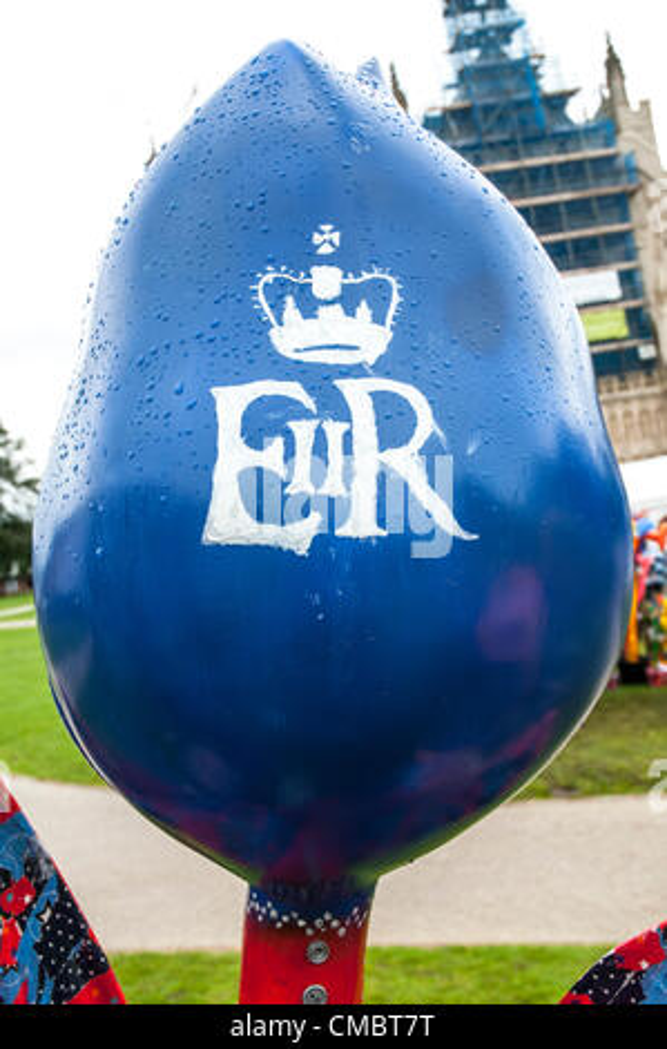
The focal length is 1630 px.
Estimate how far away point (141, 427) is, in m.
1.639
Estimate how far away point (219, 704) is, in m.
1.583
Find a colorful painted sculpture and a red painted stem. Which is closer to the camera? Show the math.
Colorful painted sculpture: at (324, 505), depth ~ 156.0 cm
Red painted stem: at (304, 951), depth ~ 181.0 cm
Comparison: 156.0 < 181.0
Closer: colorful painted sculpture
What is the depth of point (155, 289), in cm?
170.0
